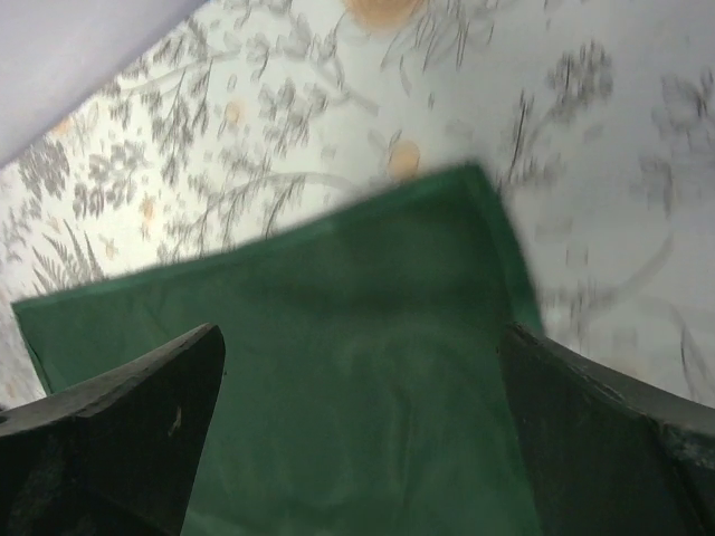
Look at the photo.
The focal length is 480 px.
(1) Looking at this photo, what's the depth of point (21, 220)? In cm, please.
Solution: 39.8 centimeters
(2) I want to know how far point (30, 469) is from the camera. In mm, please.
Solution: 64 millimeters
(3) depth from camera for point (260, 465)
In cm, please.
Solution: 28.9 centimeters
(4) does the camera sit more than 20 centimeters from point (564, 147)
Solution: nope
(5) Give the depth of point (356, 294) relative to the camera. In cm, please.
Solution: 21.0 centimeters
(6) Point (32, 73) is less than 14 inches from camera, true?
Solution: yep
